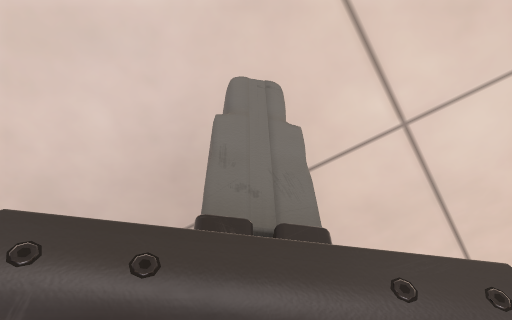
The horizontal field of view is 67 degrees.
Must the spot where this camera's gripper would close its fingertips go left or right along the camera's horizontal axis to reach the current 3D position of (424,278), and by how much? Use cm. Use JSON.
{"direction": "right", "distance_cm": 3.2}

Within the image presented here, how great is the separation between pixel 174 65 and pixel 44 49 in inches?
3.23

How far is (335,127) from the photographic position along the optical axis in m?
0.286

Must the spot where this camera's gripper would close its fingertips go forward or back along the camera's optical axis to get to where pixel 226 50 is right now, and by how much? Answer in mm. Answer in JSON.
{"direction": "forward", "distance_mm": 96}

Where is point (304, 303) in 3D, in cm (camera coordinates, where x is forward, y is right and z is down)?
(6.0, 0.8, 2.2)

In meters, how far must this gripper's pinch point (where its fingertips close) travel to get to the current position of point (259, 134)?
0.040

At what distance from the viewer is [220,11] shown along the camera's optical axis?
0.234 meters

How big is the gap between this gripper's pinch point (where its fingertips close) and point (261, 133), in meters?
0.039

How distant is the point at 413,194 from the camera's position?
12.90 inches

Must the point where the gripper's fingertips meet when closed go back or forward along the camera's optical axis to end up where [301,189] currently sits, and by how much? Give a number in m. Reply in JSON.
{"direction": "back", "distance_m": 0.056}

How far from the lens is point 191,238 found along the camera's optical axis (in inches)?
2.60

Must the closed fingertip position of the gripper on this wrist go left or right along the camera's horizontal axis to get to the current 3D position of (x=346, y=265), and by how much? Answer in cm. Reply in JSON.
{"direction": "right", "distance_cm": 1.8}

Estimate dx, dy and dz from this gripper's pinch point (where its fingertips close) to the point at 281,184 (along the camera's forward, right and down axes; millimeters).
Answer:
(-56, 9, 26)

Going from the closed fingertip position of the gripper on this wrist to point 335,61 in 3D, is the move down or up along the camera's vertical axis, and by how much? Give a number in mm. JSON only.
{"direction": "up", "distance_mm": 45}

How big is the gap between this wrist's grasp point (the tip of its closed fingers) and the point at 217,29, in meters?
0.110

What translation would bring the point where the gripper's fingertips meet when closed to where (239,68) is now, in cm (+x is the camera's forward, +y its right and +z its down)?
(10.4, -0.9, -4.1)

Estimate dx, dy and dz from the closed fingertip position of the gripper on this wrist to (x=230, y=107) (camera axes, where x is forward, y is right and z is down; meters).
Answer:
(-0.027, -0.006, 0.002)

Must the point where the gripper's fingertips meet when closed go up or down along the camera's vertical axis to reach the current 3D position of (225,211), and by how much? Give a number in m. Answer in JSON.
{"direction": "down", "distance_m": 0.031}

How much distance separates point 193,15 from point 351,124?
0.440 feet

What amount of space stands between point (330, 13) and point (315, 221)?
7.17 inches
